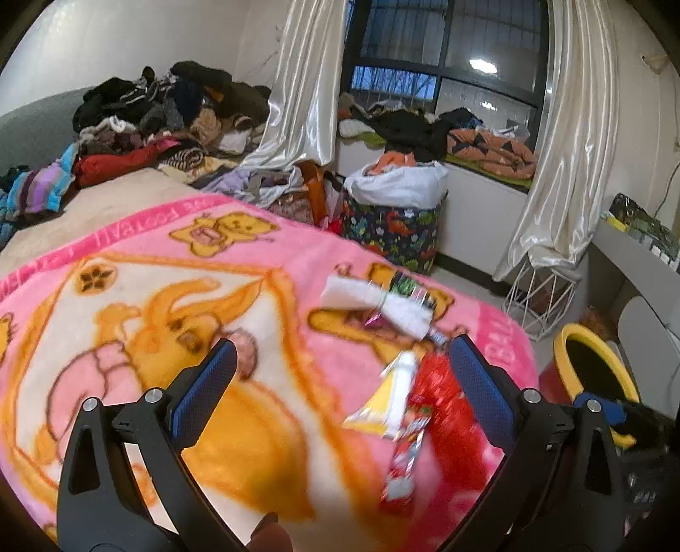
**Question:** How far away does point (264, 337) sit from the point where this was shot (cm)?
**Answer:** Point (264, 337) lies at roughly 25.7 cm from the camera.

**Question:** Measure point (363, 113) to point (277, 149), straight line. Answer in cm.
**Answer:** The straight-line distance between point (363, 113) and point (277, 149) is 81.1 cm.

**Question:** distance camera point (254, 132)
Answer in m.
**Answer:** Along the camera's viewing axis, point (254, 132) is 1.452 m out.

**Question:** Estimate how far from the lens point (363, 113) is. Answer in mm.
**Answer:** Seen from the camera, point (363, 113) lies at a depth of 1794 mm.

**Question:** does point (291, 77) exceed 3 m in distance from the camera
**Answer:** no

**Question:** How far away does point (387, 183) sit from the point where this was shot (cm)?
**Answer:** Point (387, 183) is at a depth of 108.0 cm.

